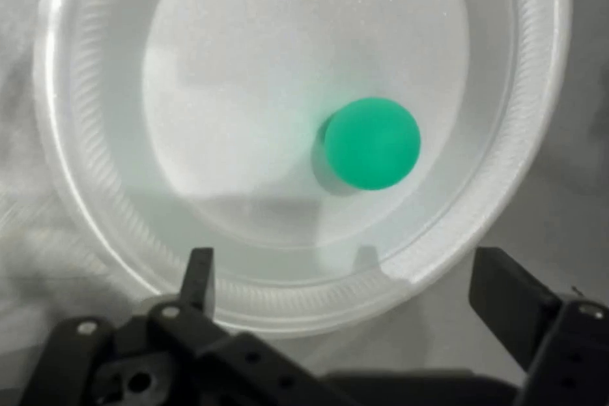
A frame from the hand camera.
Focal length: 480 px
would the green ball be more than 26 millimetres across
Yes.

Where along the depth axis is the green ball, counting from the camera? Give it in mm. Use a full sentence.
As far as I can tell, the green ball is 195 millimetres from the camera.

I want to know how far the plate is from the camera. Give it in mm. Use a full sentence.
The camera is separated from the plate by 197 millimetres.

